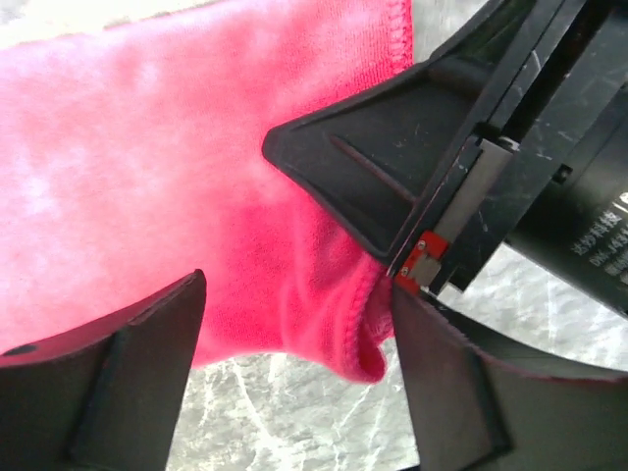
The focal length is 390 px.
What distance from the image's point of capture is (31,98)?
0.167 meters

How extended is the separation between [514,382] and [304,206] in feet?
0.452

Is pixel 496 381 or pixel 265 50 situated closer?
pixel 496 381

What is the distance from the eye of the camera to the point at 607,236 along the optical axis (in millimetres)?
95

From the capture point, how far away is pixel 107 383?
0.080 metres

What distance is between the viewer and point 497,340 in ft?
0.281

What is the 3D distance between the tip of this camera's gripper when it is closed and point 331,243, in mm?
43

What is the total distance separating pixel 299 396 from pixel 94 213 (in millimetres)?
158

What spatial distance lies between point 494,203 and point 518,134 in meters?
0.020

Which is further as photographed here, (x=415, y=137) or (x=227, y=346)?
(x=227, y=346)

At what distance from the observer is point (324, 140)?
0.148 meters

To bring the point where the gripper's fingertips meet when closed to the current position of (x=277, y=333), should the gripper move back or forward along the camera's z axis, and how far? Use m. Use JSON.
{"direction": "forward", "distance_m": 0.055}

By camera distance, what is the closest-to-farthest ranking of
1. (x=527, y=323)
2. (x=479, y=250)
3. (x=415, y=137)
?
(x=479, y=250) < (x=415, y=137) < (x=527, y=323)

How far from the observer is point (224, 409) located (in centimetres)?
23.3

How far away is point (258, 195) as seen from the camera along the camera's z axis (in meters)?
0.190

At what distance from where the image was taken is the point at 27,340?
0.643 feet

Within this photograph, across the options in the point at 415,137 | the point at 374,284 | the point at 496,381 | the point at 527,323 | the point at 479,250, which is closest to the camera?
the point at 496,381

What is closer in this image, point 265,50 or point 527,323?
point 265,50

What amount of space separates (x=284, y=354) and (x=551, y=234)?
0.543 feet

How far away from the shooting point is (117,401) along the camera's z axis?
0.276 feet

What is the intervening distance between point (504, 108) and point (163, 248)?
161 millimetres

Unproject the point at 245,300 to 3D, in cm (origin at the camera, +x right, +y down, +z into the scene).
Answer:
(-3.5, 3.3, 20.1)

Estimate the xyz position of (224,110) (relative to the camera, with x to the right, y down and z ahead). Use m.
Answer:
(-0.041, -0.060, 0.179)

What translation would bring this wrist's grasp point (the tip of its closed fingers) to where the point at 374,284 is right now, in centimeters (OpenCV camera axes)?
(3.1, 0.1, 0.8)

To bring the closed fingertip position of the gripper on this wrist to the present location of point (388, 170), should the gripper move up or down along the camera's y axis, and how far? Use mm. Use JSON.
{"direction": "up", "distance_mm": 41}

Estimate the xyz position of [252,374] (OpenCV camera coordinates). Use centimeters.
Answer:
(-3.6, 8.2, 22.9)
